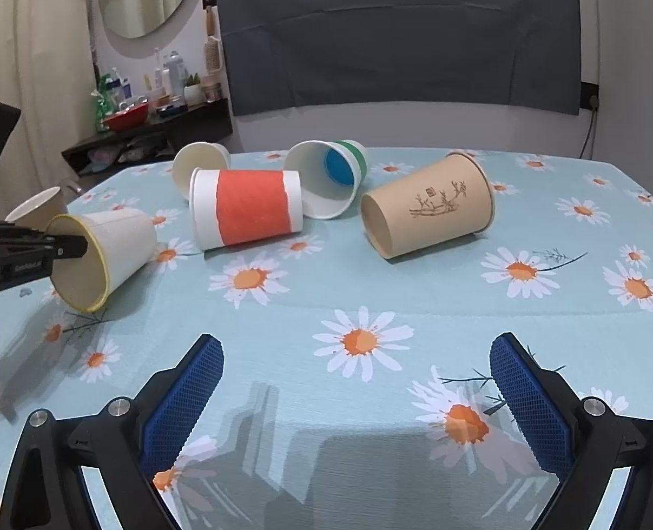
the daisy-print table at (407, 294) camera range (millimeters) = 213
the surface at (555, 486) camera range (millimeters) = 93
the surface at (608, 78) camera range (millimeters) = 590
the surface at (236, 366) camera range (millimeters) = 179
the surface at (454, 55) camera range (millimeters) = 766
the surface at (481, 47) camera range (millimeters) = 728
